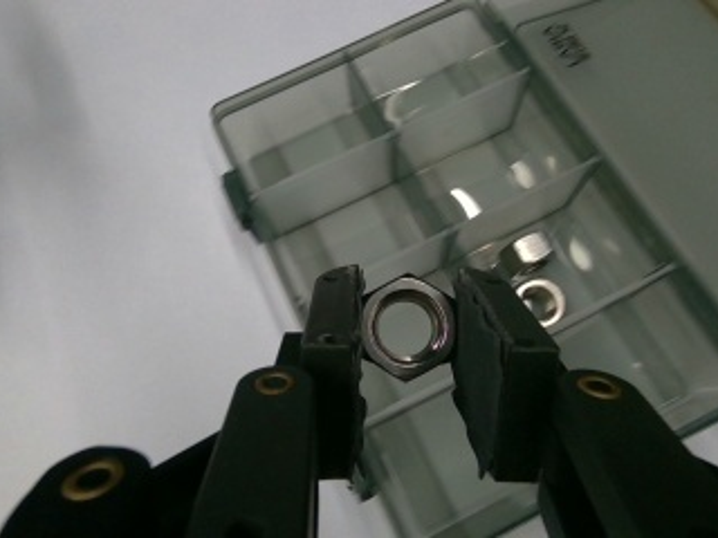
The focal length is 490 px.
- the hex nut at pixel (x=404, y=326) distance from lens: 0.21 meters.
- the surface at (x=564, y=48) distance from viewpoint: 0.24 meters.
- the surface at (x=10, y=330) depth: 0.24 meters.
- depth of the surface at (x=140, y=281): 0.24 meters.
